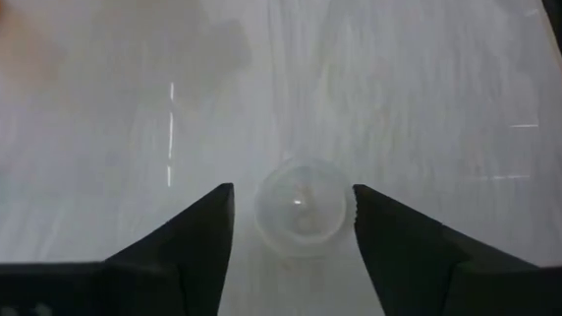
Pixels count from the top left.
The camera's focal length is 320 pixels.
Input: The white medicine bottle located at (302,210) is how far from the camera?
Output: 18.2 cm
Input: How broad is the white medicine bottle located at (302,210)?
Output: 6.0 cm
